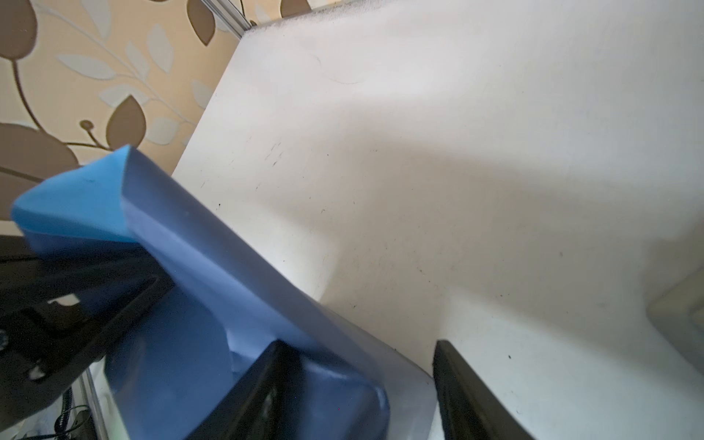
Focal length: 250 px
- What's the camera's distance to pixel column 356, row 78? Reply in plain English.
- I'd estimate 32.9 centimetres.
- I want to know how far pixel column 578, row 399 is from the camera. Reply in plain English.
- Its depth is about 14.4 centimetres.
- Depth to pixel column 146, row 394, please. Reply in plain English.
- Approximately 11.1 centimetres.
- From where this photo was taken, how far away is pixel column 92, row 253? Reply in plain English.
- Looks like 11.1 centimetres.
- Work out how far pixel column 411, row 269 is from pixel column 356, row 78. Reply in plain English.
- Just about 24.8 centimetres.
- Judge whether pixel column 248, row 93 lies more than 60 centimetres away from the camera. Yes or no?
- no
